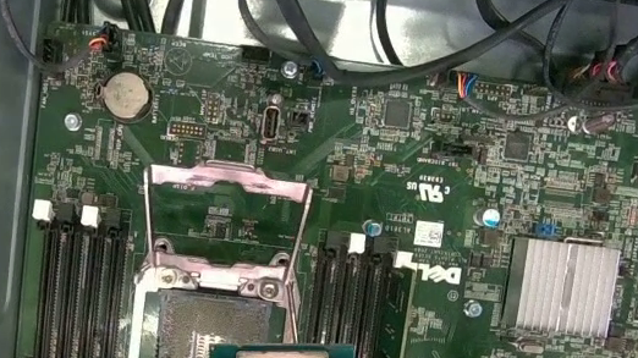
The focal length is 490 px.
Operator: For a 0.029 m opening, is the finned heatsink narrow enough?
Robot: no
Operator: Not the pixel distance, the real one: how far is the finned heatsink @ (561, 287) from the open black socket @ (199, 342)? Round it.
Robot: around 0.17 m
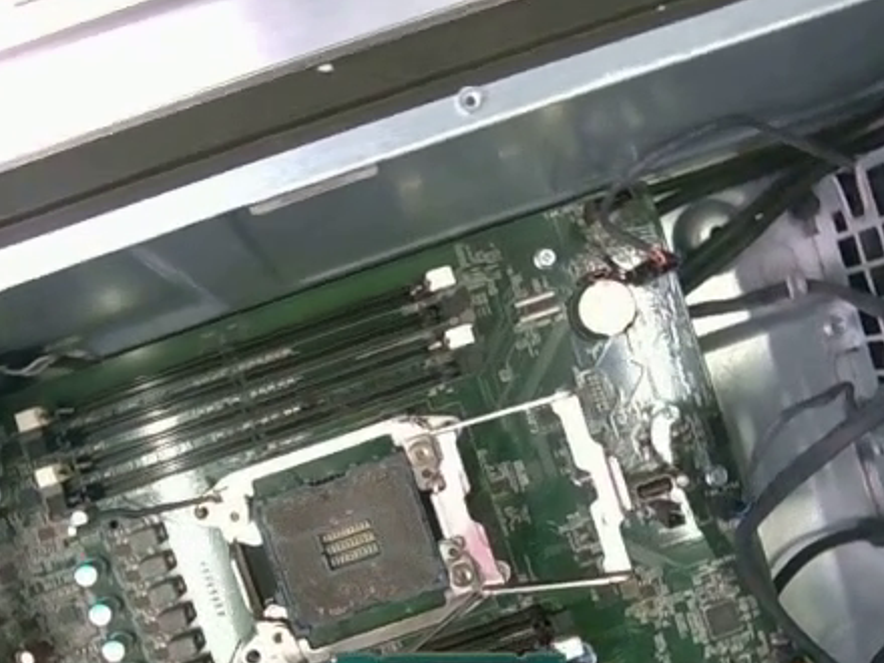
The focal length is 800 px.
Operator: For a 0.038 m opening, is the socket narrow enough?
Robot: no
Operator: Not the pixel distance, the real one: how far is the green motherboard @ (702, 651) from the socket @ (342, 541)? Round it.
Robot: around 0.14 m
